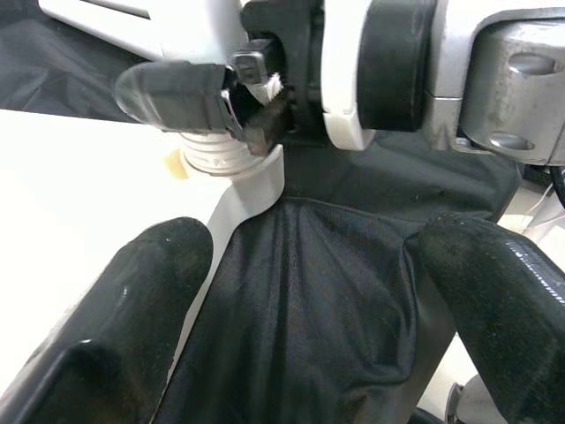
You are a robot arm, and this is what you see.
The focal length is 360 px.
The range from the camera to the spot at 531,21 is 8.3cm.
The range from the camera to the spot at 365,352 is 14.6cm.
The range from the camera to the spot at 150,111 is 14.2cm.
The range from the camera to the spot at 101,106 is 26.7cm.
